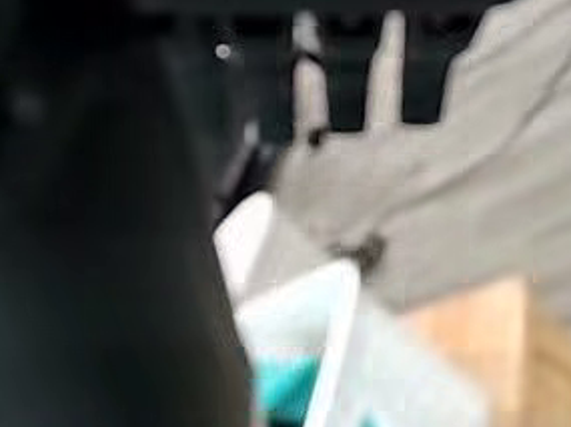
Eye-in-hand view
The surface at x=451, y=259 and the surface at x=197, y=117 sit about 125.3 cm from each other.
The surface at x=293, y=243 lies at roughly 106.1 cm from the camera.
From the lens, the surface at x=197, y=117 is about 8.2 cm away.
A straight line from the surface at x=85, y=421 to the surface at x=293, y=243 would be 98.5 cm long.
Seen from the camera, the surface at x=191, y=67 lies at a depth of 8.2 cm.
In this photo, of the surface at x=549, y=203 and the surface at x=451, y=259, the one closer to the camera is the surface at x=549, y=203.
The distance between the camera and the surface at x=545, y=135 comes out to 119.9 cm.
